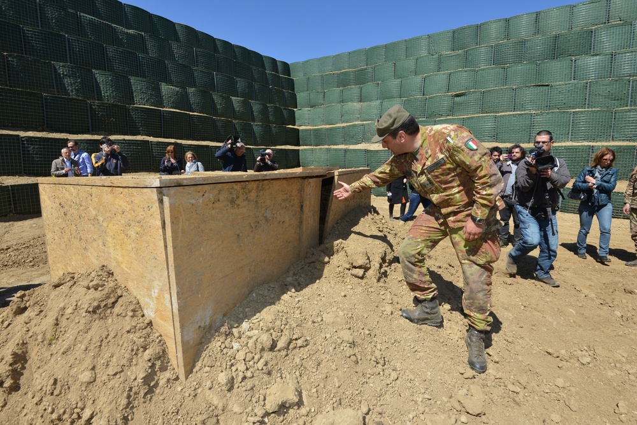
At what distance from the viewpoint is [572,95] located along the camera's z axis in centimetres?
933

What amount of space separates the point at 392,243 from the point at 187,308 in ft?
8.14

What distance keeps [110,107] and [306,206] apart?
7.92 metres

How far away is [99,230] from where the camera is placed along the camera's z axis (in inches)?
81.6

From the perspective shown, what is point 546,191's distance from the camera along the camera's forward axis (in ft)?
12.2

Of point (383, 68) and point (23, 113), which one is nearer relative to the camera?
point (23, 113)

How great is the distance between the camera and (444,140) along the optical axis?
2381mm

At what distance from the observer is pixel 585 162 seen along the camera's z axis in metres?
8.40

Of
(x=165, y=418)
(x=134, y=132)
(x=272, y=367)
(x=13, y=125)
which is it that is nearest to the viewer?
(x=165, y=418)

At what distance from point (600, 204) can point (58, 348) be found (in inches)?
253

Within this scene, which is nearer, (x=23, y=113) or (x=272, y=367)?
(x=272, y=367)

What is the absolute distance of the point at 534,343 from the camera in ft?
9.04

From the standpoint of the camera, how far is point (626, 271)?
443 cm

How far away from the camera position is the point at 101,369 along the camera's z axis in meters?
1.75

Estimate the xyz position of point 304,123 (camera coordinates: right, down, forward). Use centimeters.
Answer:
(-65, -425, 1510)

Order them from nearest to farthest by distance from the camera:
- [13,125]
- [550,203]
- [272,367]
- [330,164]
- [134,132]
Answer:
[272,367], [550,203], [13,125], [134,132], [330,164]

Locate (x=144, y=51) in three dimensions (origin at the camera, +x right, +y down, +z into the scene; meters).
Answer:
(-5.51, -5.10, 10.06)

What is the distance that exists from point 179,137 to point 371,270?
8.83m

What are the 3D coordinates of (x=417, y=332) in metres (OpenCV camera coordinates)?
(0.82, 1.00, 2.63)

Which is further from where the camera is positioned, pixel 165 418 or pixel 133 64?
pixel 133 64

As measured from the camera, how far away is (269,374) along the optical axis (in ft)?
6.54

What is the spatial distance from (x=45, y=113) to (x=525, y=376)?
31.4 ft

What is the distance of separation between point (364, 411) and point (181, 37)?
42.9 ft
